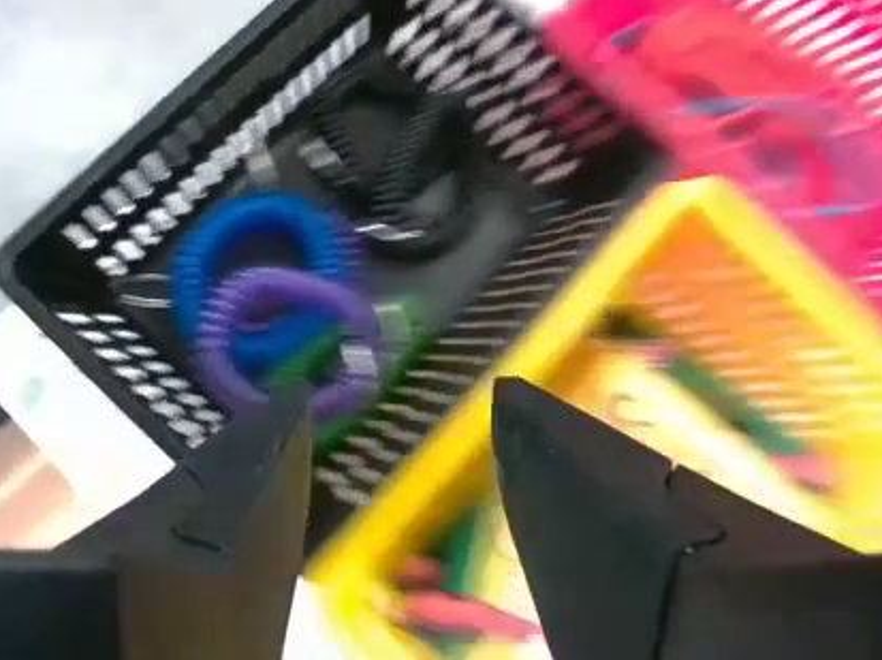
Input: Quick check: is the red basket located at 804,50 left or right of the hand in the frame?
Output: Right
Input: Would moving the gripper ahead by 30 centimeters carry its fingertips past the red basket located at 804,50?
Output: Yes
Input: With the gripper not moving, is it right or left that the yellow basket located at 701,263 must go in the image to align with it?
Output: Left
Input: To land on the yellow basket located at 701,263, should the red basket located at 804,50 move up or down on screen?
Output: Down
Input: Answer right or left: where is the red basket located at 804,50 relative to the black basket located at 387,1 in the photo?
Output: Right
